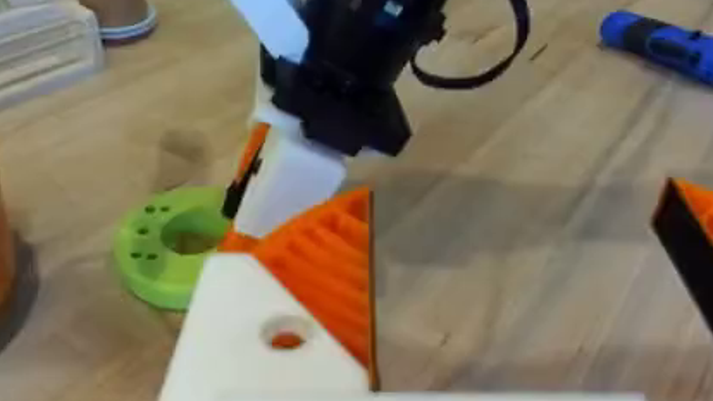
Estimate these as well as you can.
Q: Work out how far the spot at pixel <267, 9> is from the spot at pixel <564, 219>. (in cm) Leave out the unit.
A: 27.4
Q: How far is the spot at pixel <584, 291> to the spot at pixel <324, 107>? (in cm) Leave out the unit.
A: 22.1
Q: What distance separates the spot at pixel <353, 9> from the spot at pixel <321, 40>? (in cm) Leave out the unit.
A: 2.0
Q: What's the depth of the spot at pixel <353, 9> in this frame? (in cm) Leave out the unit.
A: 26.8
